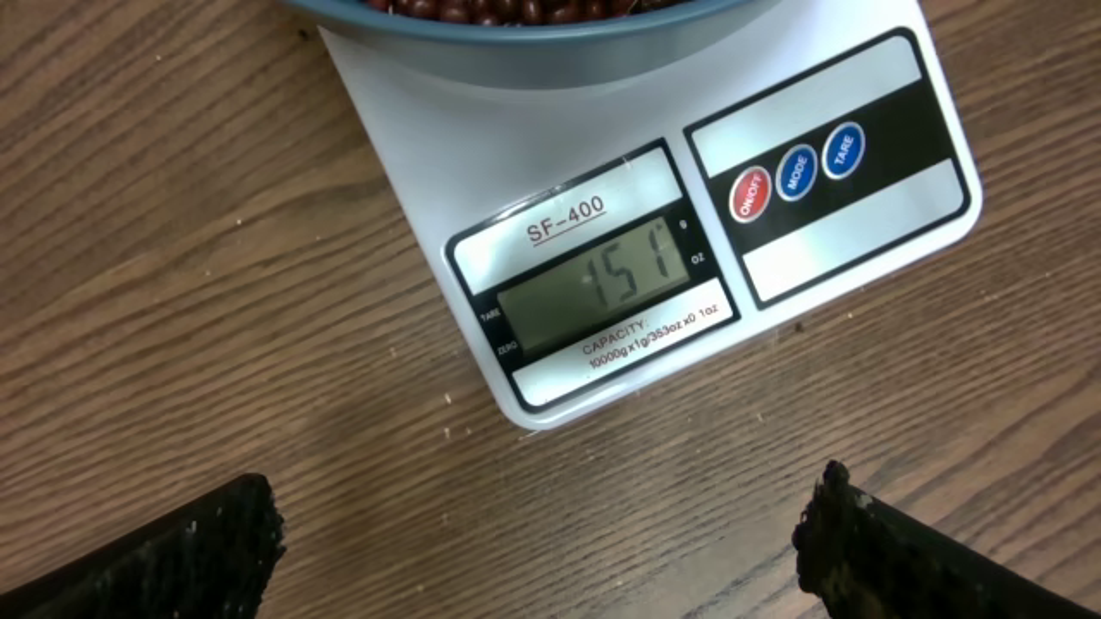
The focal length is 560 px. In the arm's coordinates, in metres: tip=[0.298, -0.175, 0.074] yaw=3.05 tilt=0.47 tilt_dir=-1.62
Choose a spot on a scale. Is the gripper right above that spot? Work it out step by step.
Scale: at (647, 212)
Going straight down, the gripper lands at: (555, 430)
Offset right in the image ≈ 0.025 m
Offset up in the image ≈ 0.063 m
Image right, in the arm's axes = (cos(yaw), sin(yaw)) = (cos(3.05), sin(3.05)) = (-0.996, 0.091)
Image up, in the arm's axes = (-sin(yaw), cos(yaw)) = (-0.091, -0.996)
Move = offset right · image right + offset up · image up = 0.025 · (-0.996, 0.091) + 0.063 · (-0.091, -0.996) = (-0.031, -0.060) m
New position = tip + move = (0.298, -0.175) + (-0.031, -0.060) = (0.267, -0.235) m
Length of the move = √((-0.031)² + (-0.060)²) = 0.068 m
Lined up (within 0.02 m)? 0.068 ≥ 0.02, so no
